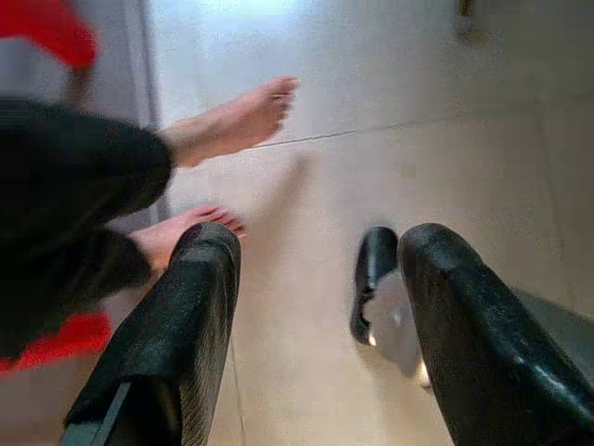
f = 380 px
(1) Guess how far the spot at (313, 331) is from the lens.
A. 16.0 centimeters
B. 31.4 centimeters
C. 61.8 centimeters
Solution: C
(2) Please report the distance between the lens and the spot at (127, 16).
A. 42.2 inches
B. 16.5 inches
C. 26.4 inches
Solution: C
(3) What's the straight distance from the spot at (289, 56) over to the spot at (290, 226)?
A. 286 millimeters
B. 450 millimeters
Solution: A
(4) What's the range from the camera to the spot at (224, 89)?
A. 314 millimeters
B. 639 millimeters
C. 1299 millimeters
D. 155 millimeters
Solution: B
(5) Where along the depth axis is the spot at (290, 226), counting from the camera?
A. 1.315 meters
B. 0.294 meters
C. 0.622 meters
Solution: C
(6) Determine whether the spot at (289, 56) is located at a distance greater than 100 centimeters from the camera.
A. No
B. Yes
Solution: A
